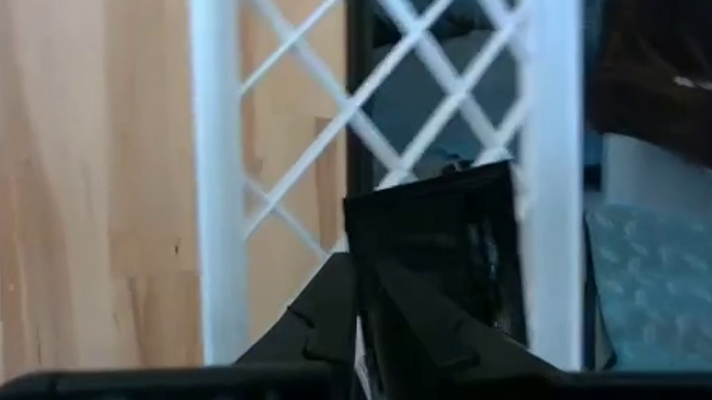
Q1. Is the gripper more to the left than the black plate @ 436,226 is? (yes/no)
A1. Yes

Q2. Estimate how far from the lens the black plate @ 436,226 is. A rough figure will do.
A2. It's 0.12 m away.

